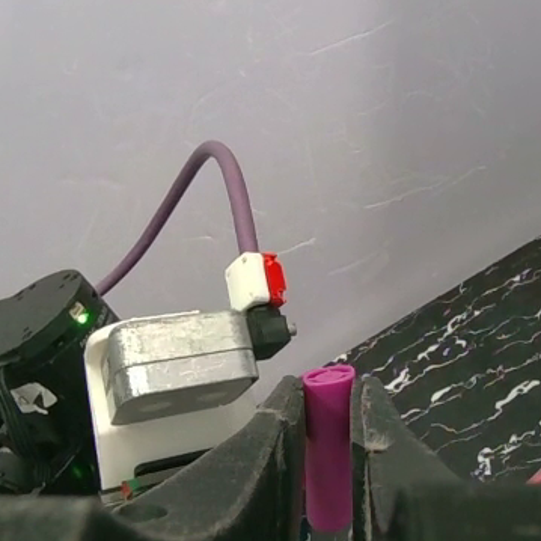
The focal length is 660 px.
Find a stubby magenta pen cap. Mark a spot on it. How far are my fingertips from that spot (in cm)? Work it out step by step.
Where the fingertips would meet: at (328, 390), depth ≈ 14.9 cm
Stubby magenta pen cap: at (327, 382), depth ≈ 14.4 cm
Ahead = object depth − fingertip depth = 14.4 − 14.9 = -0.5 cm
Right of the fingertips ≈ 0.0 cm
Down from the fingertips ≈ -0.2 cm
Straight-line distance = √(ahead² + right² + down²) = √((-0.5)² + 0.0² + (-0.2)²) = 0.5 cm
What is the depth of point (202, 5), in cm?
62.1
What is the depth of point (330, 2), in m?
0.66
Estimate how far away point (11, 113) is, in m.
0.60
